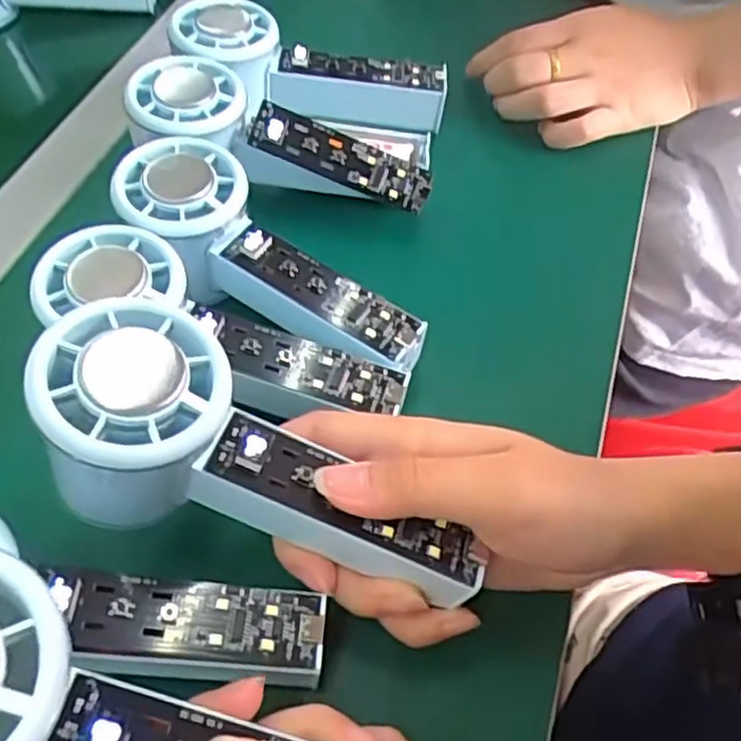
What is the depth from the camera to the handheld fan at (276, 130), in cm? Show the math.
Opposite edges: (126, 87), (431, 186)
True span parallel to the image plane ~ 16.2 cm
Span in pixels = sqrt((431 - 126)**2 + (186 - 87)**2) = 321 px
Focal length ~ 720 px
Depth = focal length * true span / span in pixels = 720 * 16.2 / 321 = 36.3 cm
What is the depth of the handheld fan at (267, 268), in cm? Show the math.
Opposite edges: (144, 145), (408, 373)
True span parallel to the image plane ~ 15.4 cm
Span in pixels = sqrt((408 - 144)**2 + (373 - 145)**2) = 349 px
Depth = focal length * true span / span in pixels = 720 * 15.4 / 349 = 31.8 cm
